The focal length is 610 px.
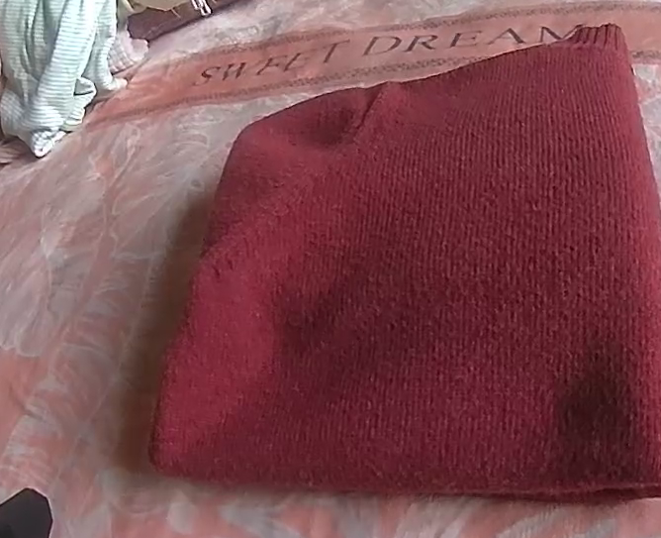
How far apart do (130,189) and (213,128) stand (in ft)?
0.298

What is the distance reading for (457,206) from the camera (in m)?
0.269

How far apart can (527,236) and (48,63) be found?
0.662 m

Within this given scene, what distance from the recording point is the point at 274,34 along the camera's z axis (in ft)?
2.222

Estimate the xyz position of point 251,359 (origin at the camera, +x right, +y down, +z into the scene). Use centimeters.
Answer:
(-3.6, 3.9, 27.0)

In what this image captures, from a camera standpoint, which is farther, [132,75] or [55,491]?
[132,75]

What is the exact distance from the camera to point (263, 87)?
1.870 feet

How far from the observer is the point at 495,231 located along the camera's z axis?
25.2 centimetres

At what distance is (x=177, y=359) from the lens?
0.259m

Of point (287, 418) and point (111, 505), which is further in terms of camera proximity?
point (111, 505)

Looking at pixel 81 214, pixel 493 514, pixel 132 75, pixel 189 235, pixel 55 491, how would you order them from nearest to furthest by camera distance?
pixel 493 514
pixel 55 491
pixel 189 235
pixel 81 214
pixel 132 75

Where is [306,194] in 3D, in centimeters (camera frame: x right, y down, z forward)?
(-1.3, -3.7, 30.2)

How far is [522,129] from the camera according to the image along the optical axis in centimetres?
29.3

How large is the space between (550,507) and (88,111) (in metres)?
0.753

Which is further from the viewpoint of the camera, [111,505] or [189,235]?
[189,235]

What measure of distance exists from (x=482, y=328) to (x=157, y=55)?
2.360ft

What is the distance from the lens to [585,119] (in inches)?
11.27

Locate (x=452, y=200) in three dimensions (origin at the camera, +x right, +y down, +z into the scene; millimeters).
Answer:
(54, -32, 272)

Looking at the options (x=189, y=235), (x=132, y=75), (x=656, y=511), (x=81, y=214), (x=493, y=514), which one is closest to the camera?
(x=656, y=511)

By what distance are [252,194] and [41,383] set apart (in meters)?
0.221

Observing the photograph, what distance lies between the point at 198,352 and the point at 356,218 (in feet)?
0.311

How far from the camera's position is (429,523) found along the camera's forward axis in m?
0.227

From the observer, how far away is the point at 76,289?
454 mm
